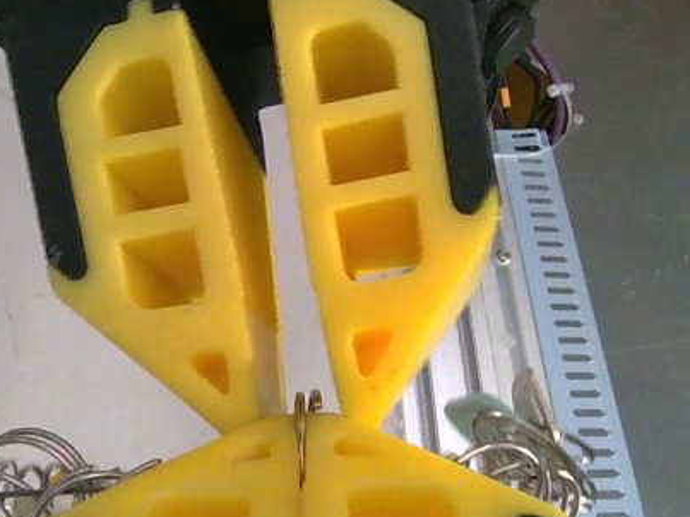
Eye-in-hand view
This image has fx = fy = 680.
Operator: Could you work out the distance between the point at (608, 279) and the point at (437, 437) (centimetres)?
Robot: 15.9 cm or so.
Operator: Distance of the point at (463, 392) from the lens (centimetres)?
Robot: Its depth is about 40.3 cm.
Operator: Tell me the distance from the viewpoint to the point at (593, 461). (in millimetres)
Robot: Its depth is about 398 mm.
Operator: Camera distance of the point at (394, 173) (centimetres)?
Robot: It's 8.9 cm away.
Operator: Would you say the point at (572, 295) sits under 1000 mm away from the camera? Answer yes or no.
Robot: yes
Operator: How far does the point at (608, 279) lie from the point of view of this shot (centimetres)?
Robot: Close to 45.1 cm.
